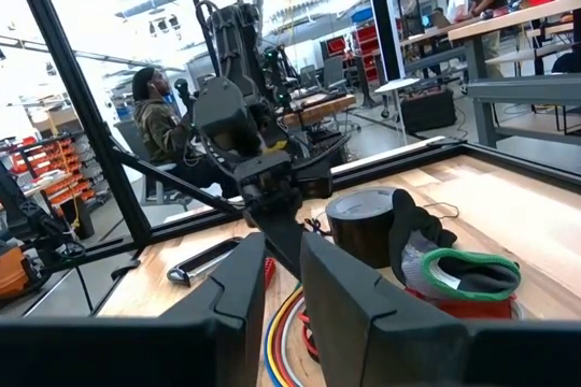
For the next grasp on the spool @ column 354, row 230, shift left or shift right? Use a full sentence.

In this image, the spool @ column 354, row 230 sits on the gripper's right.

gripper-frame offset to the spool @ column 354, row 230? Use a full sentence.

The TCP reaches the spool @ column 354, row 230 after a tool-frame translation of 4.7 inches right, 5.6 inches down and 11.5 inches forward.

